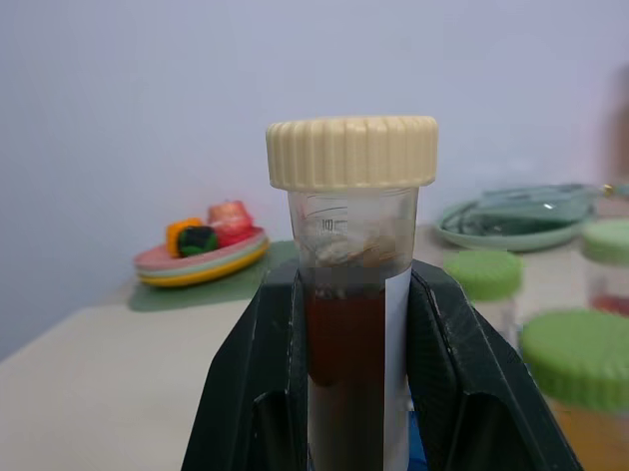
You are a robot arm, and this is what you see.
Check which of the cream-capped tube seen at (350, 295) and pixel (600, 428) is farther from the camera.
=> Pixel (600, 428)
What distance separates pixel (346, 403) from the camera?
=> 0.083 m
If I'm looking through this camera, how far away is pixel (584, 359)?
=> 0.098 m
